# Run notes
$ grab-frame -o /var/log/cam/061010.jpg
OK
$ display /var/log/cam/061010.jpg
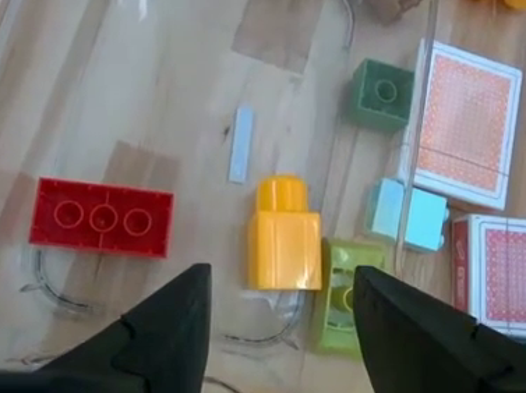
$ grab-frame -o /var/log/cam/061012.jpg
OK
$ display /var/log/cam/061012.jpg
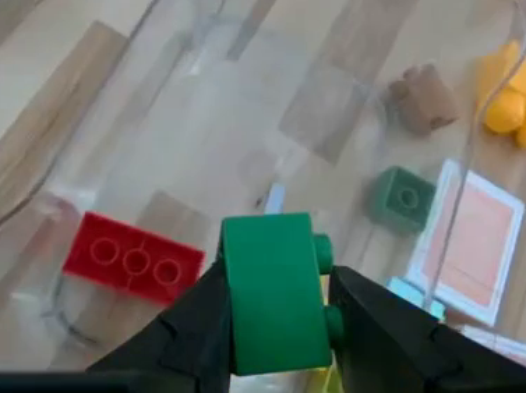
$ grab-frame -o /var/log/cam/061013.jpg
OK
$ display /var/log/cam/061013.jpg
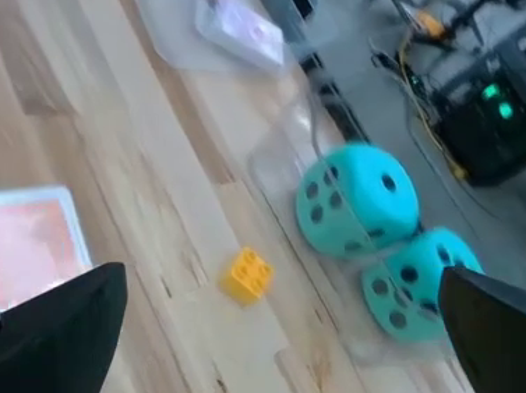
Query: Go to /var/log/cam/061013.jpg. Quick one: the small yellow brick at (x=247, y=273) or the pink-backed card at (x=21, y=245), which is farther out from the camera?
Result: the small yellow brick
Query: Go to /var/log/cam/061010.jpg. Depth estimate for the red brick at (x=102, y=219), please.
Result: 21.6cm
